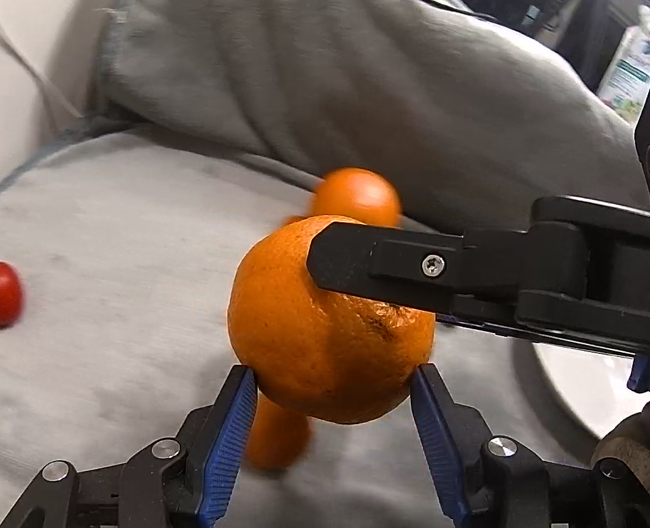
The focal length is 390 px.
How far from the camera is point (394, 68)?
26.6 cm

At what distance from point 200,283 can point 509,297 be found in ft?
0.64

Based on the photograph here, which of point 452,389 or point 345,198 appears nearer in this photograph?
point 452,389

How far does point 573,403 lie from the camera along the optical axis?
24.8 centimetres

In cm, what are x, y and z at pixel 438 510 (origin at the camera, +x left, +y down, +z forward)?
(-5.9, 12.8, 16.7)

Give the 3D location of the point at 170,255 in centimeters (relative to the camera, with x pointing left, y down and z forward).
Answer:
(9.8, -0.6, 23.4)

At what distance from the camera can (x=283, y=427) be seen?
156 mm

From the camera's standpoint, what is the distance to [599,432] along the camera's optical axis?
0.22m

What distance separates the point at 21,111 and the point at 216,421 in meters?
0.29

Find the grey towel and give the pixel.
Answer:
[102,245]

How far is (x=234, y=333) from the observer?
0.12 meters

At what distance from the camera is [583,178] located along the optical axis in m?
0.29

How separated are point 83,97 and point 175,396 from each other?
0.973 ft

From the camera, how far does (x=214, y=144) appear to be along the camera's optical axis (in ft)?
1.09

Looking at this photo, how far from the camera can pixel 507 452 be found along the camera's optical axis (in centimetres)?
7.0

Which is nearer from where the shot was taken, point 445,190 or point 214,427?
point 214,427

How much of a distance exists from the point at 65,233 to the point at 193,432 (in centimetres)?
19.8

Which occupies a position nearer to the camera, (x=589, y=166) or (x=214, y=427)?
(x=214, y=427)
